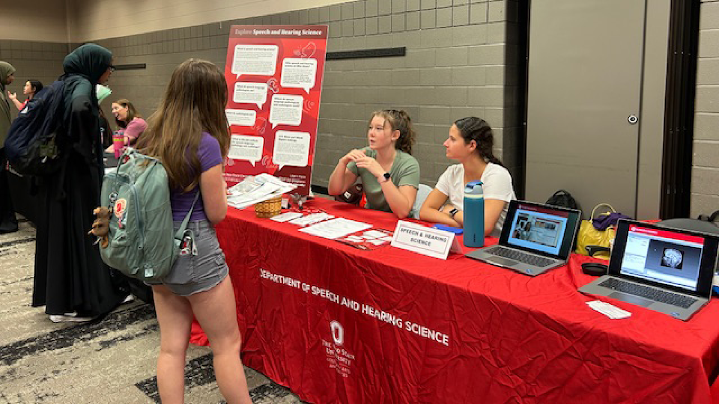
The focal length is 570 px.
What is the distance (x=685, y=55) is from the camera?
3.17 metres

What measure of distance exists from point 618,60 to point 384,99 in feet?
6.50

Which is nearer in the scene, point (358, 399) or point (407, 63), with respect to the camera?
point (358, 399)

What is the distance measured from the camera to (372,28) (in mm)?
4844

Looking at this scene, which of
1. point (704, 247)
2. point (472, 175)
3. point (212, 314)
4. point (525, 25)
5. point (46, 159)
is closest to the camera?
point (704, 247)

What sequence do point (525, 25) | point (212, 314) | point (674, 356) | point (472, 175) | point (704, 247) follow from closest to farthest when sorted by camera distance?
point (674, 356) → point (704, 247) → point (212, 314) → point (472, 175) → point (525, 25)

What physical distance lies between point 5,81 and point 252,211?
4367 mm

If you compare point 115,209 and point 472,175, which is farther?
point 472,175

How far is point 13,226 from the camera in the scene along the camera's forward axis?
220 inches

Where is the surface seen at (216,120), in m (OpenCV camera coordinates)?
(-0.47, -0.27, 1.87)

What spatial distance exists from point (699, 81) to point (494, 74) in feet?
4.22

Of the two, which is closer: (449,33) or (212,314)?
(212,314)

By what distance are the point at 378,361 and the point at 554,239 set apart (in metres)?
0.75

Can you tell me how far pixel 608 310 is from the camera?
1526 millimetres

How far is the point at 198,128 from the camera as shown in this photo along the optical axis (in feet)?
5.90

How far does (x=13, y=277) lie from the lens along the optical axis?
4238 millimetres

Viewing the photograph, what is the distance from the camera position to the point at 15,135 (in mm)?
3205

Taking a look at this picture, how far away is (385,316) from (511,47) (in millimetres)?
2643

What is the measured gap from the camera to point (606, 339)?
4.65 ft

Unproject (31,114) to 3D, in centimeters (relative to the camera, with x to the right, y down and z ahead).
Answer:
(-182, -49, 318)

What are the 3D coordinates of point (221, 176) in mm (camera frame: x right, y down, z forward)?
(-443, -81, 1841)

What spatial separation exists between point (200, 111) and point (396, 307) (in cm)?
92

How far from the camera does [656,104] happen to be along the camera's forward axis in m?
3.23
